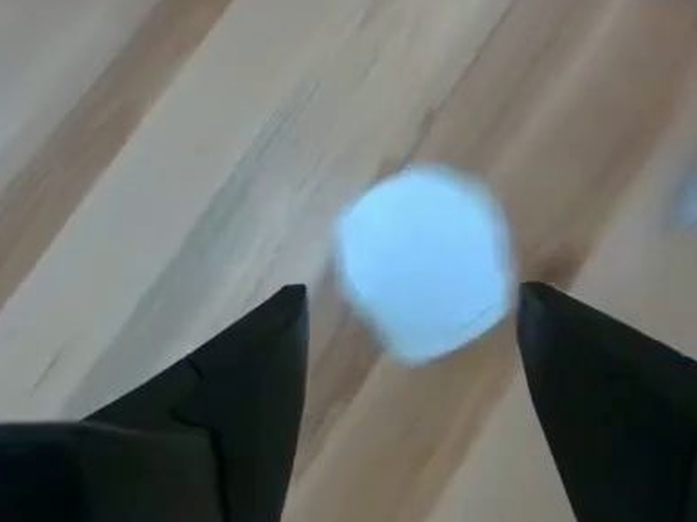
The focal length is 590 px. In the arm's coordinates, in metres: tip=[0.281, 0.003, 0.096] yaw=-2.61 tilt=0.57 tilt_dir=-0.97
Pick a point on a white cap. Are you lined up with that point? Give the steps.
White cap: pixel (427, 269)
Spot straight below the gripper: (407, 317)
Offset right in the picture ≈ 0.005 m
Offset up in the picture ≈ 0.011 m
Picture right, in the arm's axes = (cos(yaw), sin(yaw)) = (cos(-2.61), sin(-2.61)) = (-0.862, -0.507)
Picture up, in the arm's axes = (-sin(yaw), cos(yaw)) = (0.507, -0.862)
Move = offset right × picture right + offset up × picture up = 0.005 × (-0.862, -0.507) + 0.011 × (0.507, -0.862) = (0.001, -0.012) m
New position = tip + move = (0.281, 0.003) + (0.001, -0.012) = (0.282, -0.009) m
Length of the move = √(0.001² + (-0.012)²) = 0.012 m
Lined up (within 0.02 m)? 0.012 < 0.02, so yes
